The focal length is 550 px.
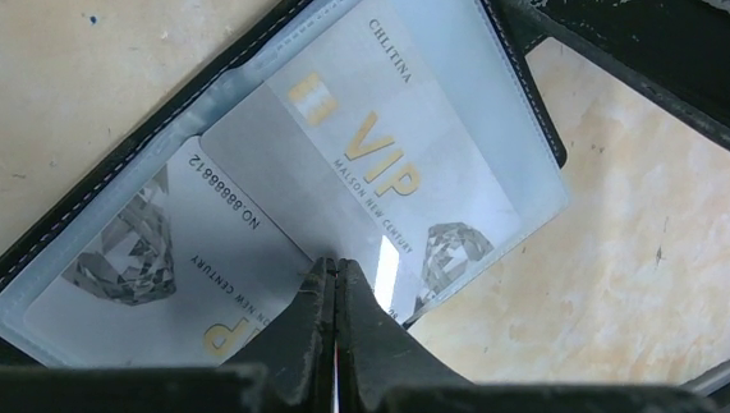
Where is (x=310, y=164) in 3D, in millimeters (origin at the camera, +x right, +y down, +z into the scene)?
(-14, -11, 138)

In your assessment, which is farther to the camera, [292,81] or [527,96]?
[527,96]

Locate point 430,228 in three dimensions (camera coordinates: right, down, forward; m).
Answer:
(0.018, 0.006, 0.158)

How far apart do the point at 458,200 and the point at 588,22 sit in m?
0.058

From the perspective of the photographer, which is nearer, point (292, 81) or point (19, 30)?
point (19, 30)

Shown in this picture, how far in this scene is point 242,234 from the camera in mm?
135

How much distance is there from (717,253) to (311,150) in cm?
25.1

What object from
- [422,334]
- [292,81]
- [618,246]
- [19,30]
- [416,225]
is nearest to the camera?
[19,30]

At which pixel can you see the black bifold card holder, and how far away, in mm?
(482, 62), 156 mm

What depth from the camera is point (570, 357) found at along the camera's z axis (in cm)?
24.2

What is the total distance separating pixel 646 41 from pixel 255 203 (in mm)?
104

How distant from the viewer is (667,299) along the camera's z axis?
276mm

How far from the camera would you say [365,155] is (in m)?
0.144

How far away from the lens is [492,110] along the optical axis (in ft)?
0.524

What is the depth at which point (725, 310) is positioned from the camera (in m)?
0.313

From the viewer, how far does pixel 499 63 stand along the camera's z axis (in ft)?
0.522

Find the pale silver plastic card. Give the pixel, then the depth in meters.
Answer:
(361, 138), 0.143 meters

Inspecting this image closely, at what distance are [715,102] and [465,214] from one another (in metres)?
0.066

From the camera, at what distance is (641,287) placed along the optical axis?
259mm
